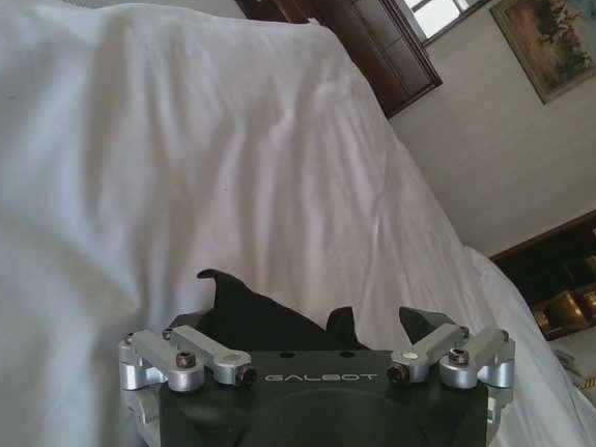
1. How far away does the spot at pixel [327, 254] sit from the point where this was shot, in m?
0.429 m
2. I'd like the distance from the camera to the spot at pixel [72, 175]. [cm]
20.1 cm
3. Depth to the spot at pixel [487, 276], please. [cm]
145.9 cm
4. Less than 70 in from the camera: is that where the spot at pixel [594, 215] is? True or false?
false
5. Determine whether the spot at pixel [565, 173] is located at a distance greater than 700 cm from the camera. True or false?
false
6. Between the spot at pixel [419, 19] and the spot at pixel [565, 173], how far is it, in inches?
64.0 in
